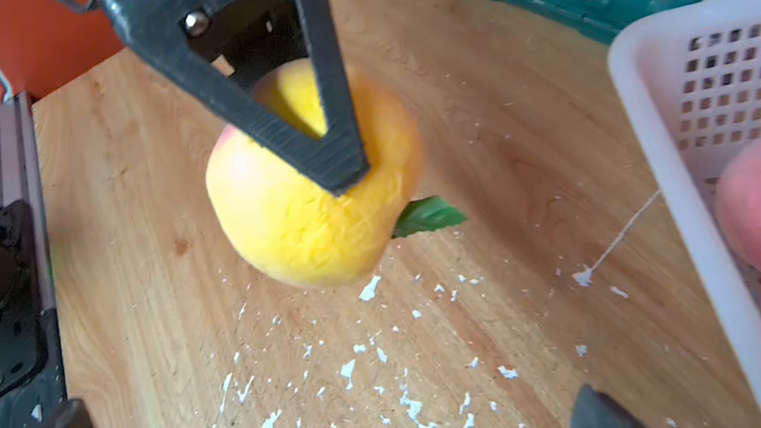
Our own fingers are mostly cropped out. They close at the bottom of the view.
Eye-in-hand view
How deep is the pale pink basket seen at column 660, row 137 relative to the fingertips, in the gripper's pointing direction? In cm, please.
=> In the pointing direction, the distance still to close between the jaws and the pale pink basket seen at column 660, row 137 is 15.7 cm.
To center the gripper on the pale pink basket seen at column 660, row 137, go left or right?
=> Measured against the claw, the pale pink basket seen at column 660, row 137 lies right.
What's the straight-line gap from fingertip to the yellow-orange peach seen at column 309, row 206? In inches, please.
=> From the end effector fingertips to the yellow-orange peach seen at column 309, row 206 it is 2.8 in.
